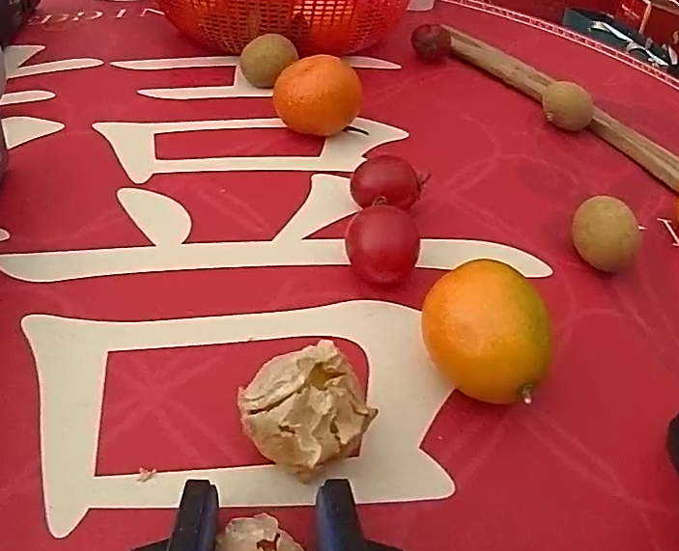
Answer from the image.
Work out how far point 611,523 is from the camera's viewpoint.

about 133 mm

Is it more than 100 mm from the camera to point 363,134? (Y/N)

Y

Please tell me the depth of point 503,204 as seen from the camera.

about 229 mm

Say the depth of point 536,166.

about 257 mm

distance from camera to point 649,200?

about 256 mm

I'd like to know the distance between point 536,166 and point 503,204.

about 43 mm

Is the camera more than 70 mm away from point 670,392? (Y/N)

Y

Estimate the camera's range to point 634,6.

about 1247 mm

